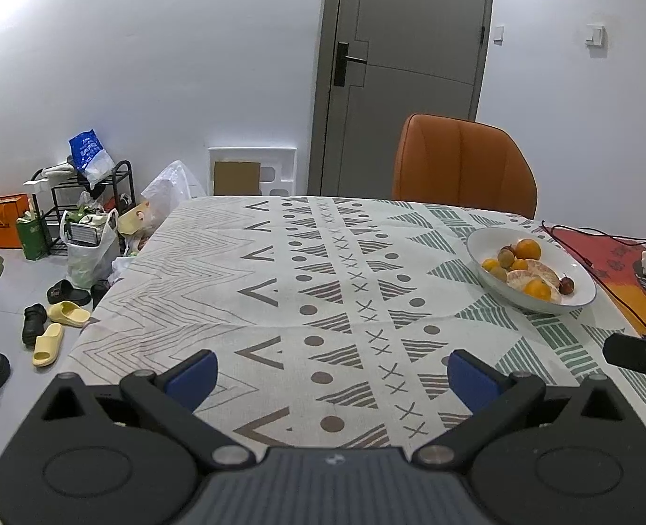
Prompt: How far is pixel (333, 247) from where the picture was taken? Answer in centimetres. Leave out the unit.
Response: 48.2

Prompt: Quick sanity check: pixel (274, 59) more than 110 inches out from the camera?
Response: no

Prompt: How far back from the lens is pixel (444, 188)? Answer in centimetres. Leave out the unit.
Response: 90.1

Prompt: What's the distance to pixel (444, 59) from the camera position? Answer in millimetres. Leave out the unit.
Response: 1552

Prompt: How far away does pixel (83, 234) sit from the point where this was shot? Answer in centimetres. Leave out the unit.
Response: 143.0

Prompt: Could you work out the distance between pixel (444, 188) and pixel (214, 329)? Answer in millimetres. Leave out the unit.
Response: 769

